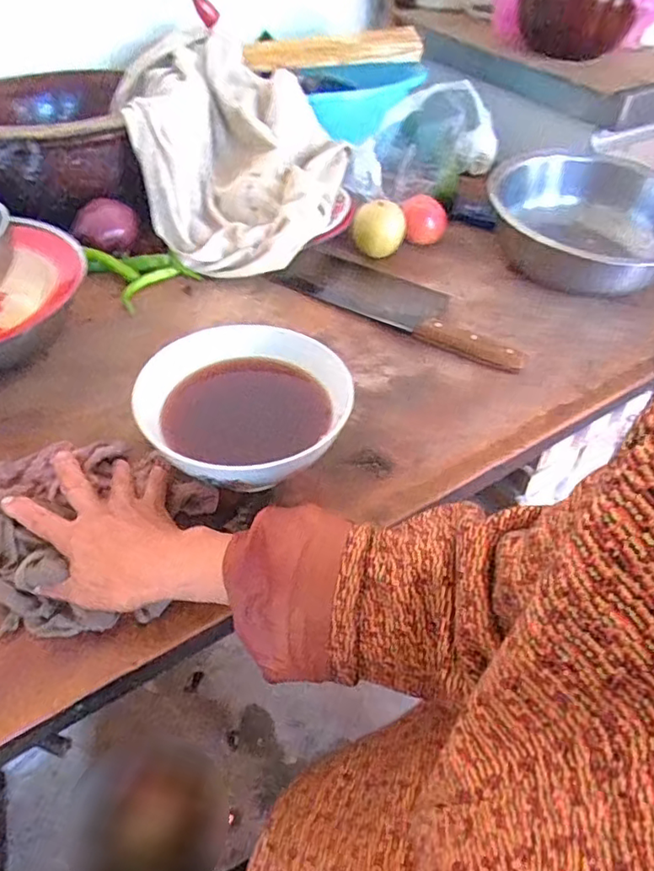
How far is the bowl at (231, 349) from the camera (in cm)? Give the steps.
Edge pixels: (131, 407), (353, 407)
Actual size ~ 19.3 cm
Size in the image = 353 - 131 = 222 px
Focal length ~ 590 px
Distance from the camera = focal length * actual size / size in the image = 590 * 19.3 / 222 = 51.3 cm
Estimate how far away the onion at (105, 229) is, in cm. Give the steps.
Edge pixels: (72, 225), (139, 225)
Actual size ~ 8.2 cm
Size in the image = 139 - 72 = 67 px
Distance from the camera = focal length * actual size / size in the image = 590 * 8.2 / 67 = 72.2 cm
